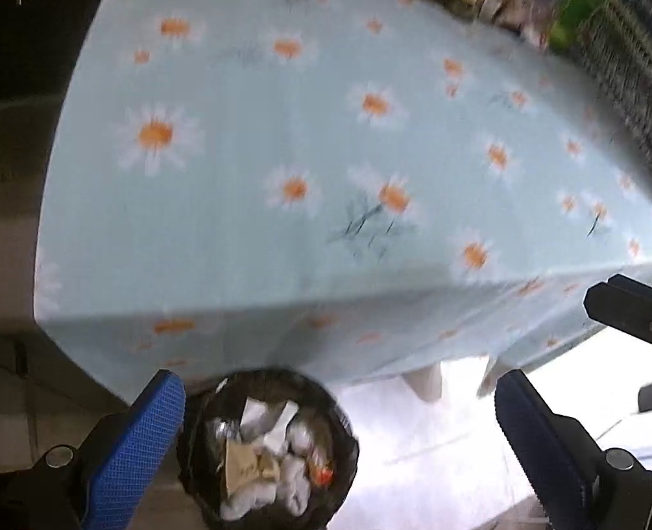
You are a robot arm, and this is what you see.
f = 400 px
Input: the depth at the spot at (327,75) in cm?
Output: 32.6 cm
Input: Along the viewing direction, how far away is the black-lined trash bin in cm? Don't guess: give 'null' if it isn't shown.
Output: 52.1 cm
Input: Point to the light blue daisy cloth. Don't guess: give 'null' if it isn't shown.
Output: (341,143)
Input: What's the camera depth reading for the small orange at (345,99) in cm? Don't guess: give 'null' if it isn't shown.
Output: null
Input: The spot at (426,441) is how far from the camera in cm?
Output: 111.9 cm
